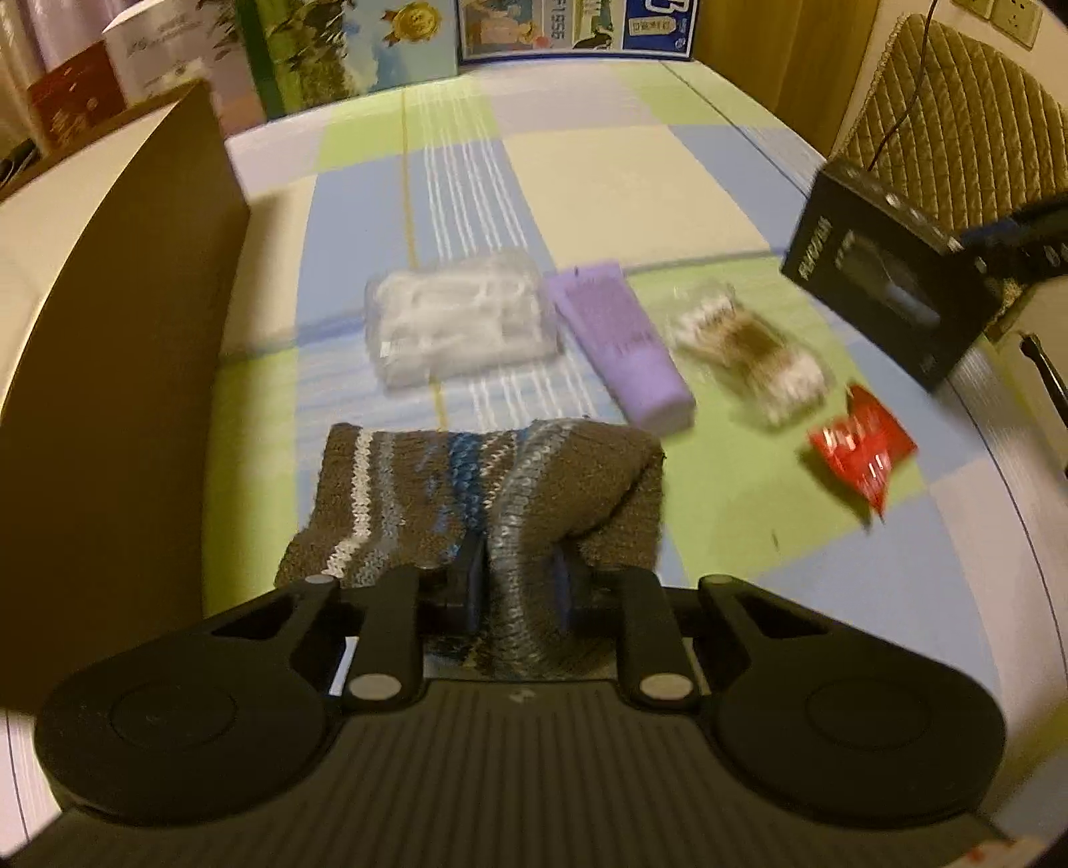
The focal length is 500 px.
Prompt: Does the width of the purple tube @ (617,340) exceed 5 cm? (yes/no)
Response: no

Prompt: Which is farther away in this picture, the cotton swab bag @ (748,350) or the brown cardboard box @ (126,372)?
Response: the cotton swab bag

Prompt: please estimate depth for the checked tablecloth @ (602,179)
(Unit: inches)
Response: about 12.3 in

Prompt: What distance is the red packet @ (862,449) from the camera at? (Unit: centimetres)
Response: about 17.6 cm

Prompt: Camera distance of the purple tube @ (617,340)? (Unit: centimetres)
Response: about 21.3 cm

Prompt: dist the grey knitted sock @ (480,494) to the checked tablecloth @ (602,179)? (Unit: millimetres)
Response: about 262 mm

